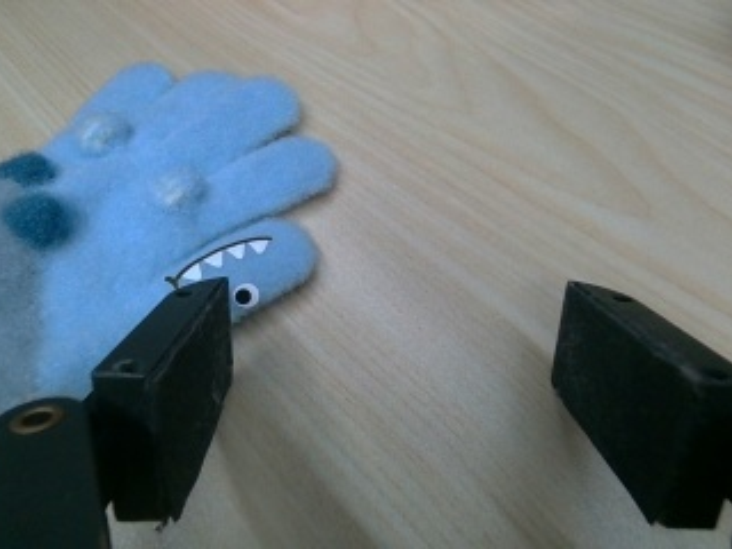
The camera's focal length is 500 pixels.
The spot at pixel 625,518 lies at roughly 9.5 centimetres from the camera.
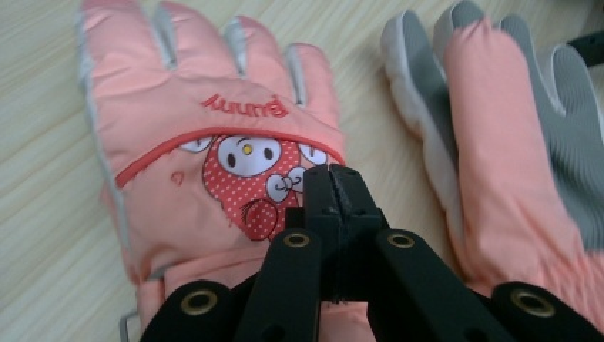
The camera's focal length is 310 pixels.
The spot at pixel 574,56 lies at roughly 17.4 centimetres from the camera.
